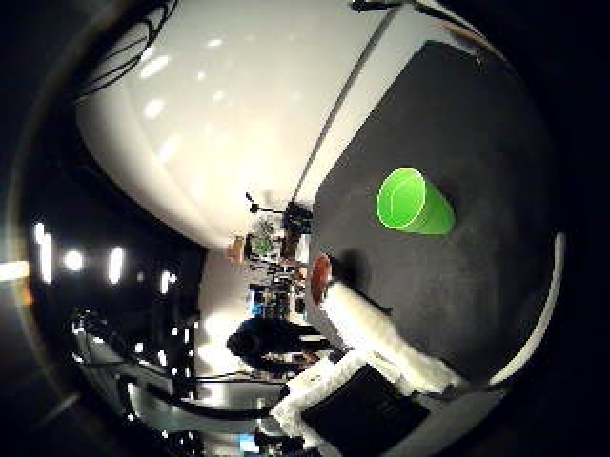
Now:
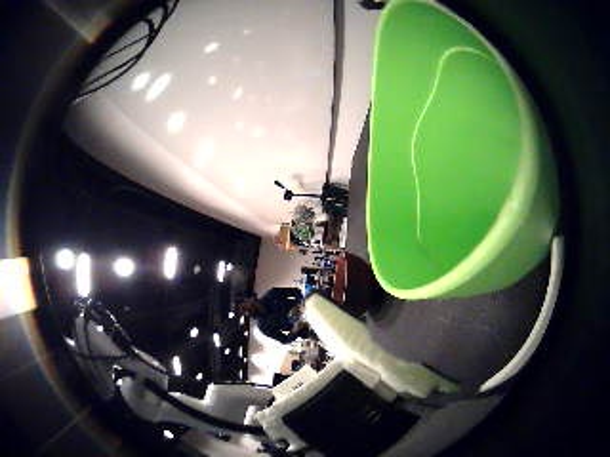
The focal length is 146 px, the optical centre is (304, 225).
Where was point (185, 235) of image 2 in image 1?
[133, 236]
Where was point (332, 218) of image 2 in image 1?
[290, 234]
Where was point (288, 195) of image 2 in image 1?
[254, 208]
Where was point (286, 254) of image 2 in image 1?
[234, 270]
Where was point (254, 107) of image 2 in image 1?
[251, 124]
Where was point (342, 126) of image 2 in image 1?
[318, 158]
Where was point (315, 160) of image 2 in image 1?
[287, 181]
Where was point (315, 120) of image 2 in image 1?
[298, 149]
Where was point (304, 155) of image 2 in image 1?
[278, 175]
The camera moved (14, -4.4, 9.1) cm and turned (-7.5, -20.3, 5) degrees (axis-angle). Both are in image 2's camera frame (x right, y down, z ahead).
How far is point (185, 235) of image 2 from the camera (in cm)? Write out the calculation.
Match in image 1: (133, 236)
Lens distortion: too large to triangulate
Depth ≈ 317.6 cm
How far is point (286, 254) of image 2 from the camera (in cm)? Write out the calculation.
Match in image 1: (234, 270)
Lens distortion: too large to triangulate
Depth ≈ 656.8 cm
